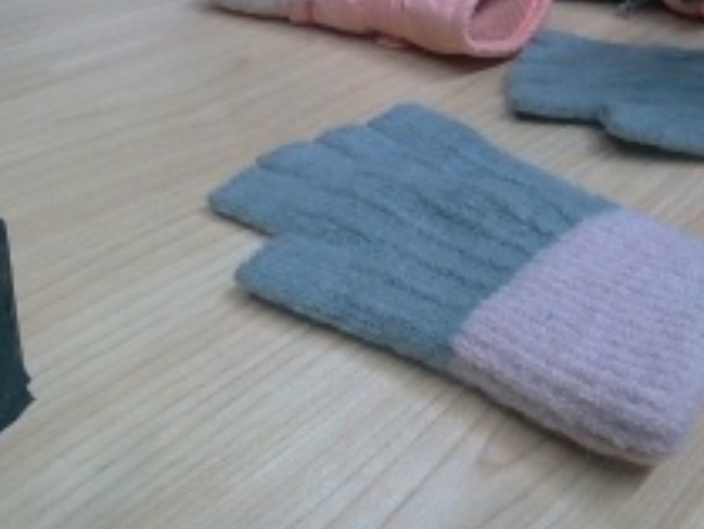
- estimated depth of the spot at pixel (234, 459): 16.0 cm
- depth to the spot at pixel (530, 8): 35.3 cm
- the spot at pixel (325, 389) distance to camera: 17.8 cm
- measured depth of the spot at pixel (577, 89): 30.3 cm
